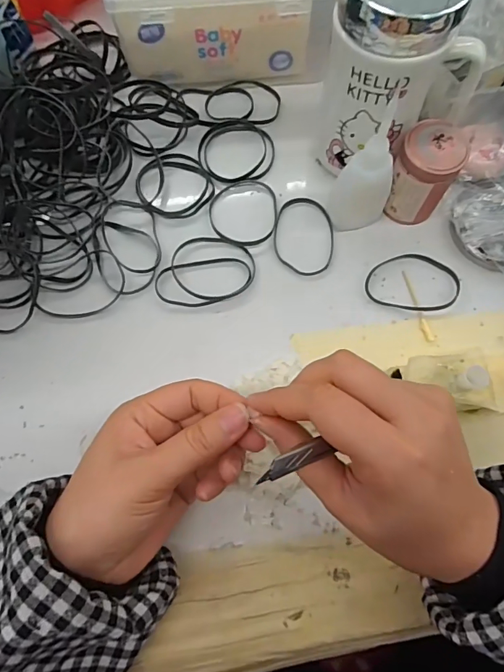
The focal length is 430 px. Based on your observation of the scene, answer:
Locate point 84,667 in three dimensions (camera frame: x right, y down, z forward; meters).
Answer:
(-0.086, 0.169, 0.218)

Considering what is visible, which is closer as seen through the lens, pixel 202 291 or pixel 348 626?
pixel 348 626

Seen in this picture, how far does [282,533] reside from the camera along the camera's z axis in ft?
0.91

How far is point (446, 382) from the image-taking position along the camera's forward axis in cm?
27.4

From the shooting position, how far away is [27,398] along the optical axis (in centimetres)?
30.7

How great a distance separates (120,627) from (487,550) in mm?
169

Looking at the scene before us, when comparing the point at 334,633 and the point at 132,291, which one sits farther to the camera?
the point at 132,291

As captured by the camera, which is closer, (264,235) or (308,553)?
(308,553)

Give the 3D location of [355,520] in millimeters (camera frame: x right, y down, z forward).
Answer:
(47, 84, 195)

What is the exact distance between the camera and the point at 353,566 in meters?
0.27

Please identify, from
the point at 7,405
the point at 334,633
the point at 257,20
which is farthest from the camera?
the point at 257,20

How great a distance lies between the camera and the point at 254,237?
340 millimetres

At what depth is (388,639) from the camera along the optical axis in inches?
10.19

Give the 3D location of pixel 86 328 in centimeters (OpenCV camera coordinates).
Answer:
(-12.4, -0.5, 31.8)

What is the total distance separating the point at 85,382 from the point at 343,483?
0.20m

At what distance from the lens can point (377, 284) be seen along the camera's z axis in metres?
0.33

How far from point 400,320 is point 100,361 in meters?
0.23

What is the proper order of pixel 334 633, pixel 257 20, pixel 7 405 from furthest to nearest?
pixel 257 20
pixel 7 405
pixel 334 633

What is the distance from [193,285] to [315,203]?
122 millimetres

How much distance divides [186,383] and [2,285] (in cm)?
19.6

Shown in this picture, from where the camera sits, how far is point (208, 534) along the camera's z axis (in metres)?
0.28

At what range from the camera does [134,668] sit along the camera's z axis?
24.9cm

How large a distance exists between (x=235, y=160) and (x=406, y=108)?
140 millimetres
